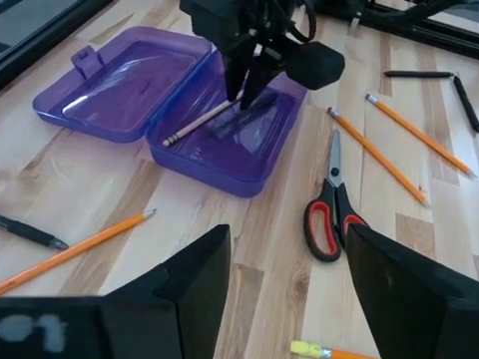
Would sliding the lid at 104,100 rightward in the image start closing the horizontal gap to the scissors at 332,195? yes
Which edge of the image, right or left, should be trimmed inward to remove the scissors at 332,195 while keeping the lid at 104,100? right
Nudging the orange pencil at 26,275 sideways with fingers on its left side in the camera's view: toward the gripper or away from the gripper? toward the gripper
